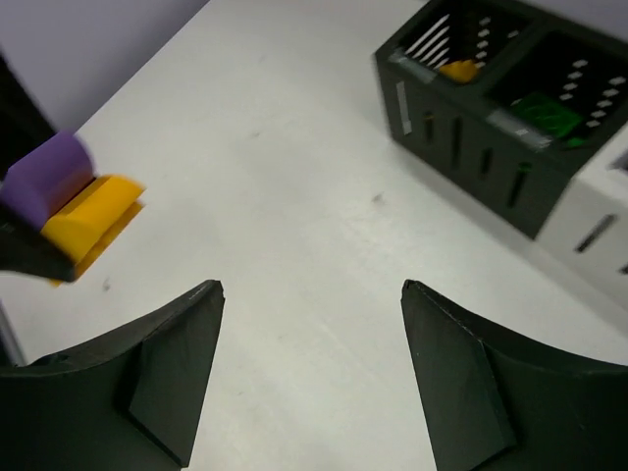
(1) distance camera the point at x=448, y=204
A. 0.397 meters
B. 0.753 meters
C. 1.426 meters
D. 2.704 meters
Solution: A
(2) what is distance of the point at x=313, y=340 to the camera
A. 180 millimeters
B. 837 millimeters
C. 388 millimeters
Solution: C
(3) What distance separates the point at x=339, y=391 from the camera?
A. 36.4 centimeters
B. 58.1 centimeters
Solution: A
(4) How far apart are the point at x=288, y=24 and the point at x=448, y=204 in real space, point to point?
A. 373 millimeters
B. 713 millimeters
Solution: A
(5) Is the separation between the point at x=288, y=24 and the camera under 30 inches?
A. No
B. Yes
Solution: B
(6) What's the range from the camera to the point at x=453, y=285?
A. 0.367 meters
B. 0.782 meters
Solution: A
